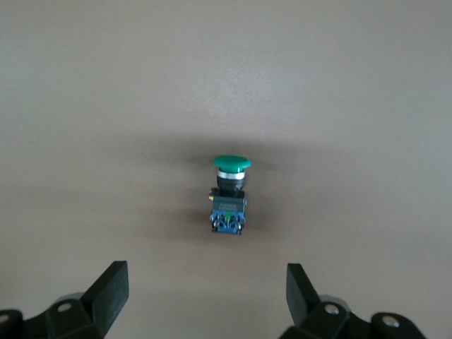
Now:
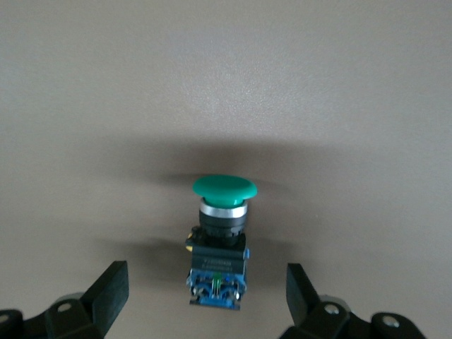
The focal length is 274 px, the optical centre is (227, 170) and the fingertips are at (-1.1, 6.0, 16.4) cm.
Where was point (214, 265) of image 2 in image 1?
[226, 207]
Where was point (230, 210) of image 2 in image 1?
[235, 174]
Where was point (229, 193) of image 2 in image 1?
[235, 164]
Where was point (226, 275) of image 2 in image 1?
[233, 213]
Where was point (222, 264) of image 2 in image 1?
[230, 206]
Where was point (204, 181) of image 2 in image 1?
[220, 158]
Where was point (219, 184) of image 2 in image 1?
[228, 160]
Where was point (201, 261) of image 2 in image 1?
[218, 205]
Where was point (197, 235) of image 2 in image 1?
[215, 191]
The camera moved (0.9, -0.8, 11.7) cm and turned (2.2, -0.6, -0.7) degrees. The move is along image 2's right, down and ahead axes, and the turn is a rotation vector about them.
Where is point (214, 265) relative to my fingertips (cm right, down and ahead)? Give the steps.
Same point in image 1: (226, 207)
Lens distortion: small
Corrected for the turn = (226, 207) rotated by (-2.2, 0.6, 0.7) degrees = (228, 218)
Shift in y = 218 - 265 = -47 px
Pixels from centre = 218 - 170 = 48 px
Depth = (focal length * move down - pixels from centre * move ahead) / shift = (274 * (-0.8) - 48 * 11.7) / (-47) = (-219.2 - 561.6) / (-47) = -780.8 / (-47) = 16.6 cm
Right of the camera = (x - centre x) * depth / focal length = (214 - 227) * 16.6 / 274 = -0.8 cm
Down from the camera = (y - centre y) * depth / focal length = (265 - 170) * 16.6 / 274 = 5.8 cm
Offset = (right, down, depth) - fingertips = (-0.8, 5.8, 16.6) - (-1.1, 6.0, 16.4) = (0.3, -0.2, 0.2) cm
Between the fingers? yes
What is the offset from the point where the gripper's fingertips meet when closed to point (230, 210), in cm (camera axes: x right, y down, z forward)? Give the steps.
Same point in image 1: (235, 174)
Lens distortion: small
Corrected for the turn = (235, 174) rotated by (-2.2, 0.6, 0.7) degrees = (238, 185)
Shift in y = 185 - 210 = -25 px
Pixels from centre = 185 - 170 = 15 px
Depth = (focal length * move down - pixels from centre * move ahead) / shift = (274 * (-0.8) - 15 * 11.7) / (-25) = (-219.2 - 175.5) / (-25) = -394.7 / (-25) = 15.8 cm
Right of the camera = (x - centre x) * depth / focal length = (230 - 227) * 15.8 / 274 = 0.2 cm
Down from the camera = (y - centre y) * depth / focal length = (210 - 170) * 15.8 / 274 = 2.3 cm
Offset = (right, down, depth) - fingertips = (0.2, 2.3, 15.8) - (-1.1, 6.0, 16.4) = (1.3, -3.7, -0.6) cm
Between the fingers? no
